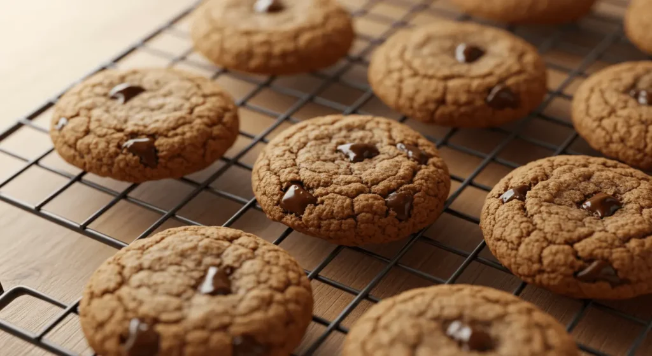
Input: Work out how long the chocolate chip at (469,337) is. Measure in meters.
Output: 0.016 m
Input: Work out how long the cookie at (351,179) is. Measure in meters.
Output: 0.074 m
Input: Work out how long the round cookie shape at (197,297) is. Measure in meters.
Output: 0.076 m
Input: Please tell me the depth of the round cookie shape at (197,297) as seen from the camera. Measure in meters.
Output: 0.382 m
